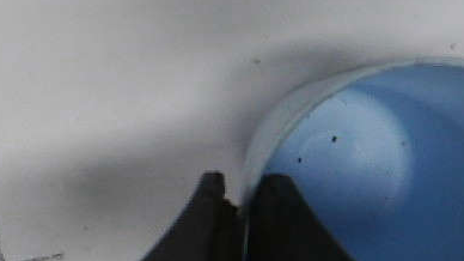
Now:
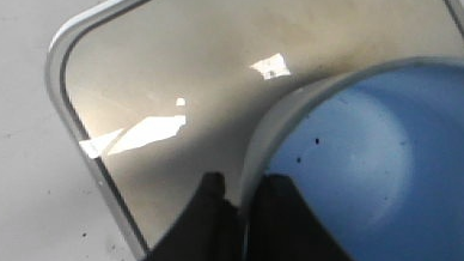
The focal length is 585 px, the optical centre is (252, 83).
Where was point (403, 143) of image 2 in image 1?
moved
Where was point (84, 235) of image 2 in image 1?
out of view
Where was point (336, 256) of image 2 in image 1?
on the gripper
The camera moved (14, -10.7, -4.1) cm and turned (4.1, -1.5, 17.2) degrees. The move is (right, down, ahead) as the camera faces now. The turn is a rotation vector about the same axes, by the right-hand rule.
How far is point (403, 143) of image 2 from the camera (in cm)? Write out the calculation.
Same point in image 1: it moved, so can't triangulate
Estimated depth ≈ 18.6 cm
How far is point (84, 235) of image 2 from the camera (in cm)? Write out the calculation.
Same point in image 1: out of view, so can't triangulate
Estimated depth ≈ 23.5 cm
